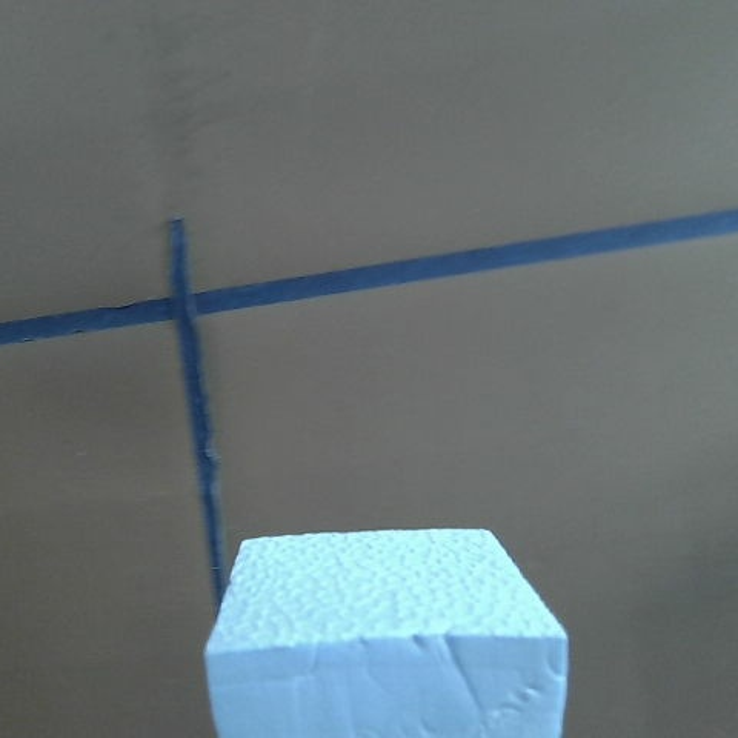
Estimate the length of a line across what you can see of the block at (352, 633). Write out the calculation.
Physical size ≈ 4.9 cm
Edges: (212, 633), (565, 633)
Apparent size = 565 - 212 = 353 px
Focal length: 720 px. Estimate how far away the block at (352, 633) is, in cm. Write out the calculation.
Depth = focal length * physical size / apparent size = 720 * 4.9 / 353 = 10.0 cm
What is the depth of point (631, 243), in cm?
31.5
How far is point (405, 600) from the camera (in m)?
0.107
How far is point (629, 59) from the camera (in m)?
0.307
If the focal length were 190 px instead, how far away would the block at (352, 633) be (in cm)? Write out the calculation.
Depth = focal length * physical size / apparent size = 190 * 4.9 / 353 = 2.6 cm
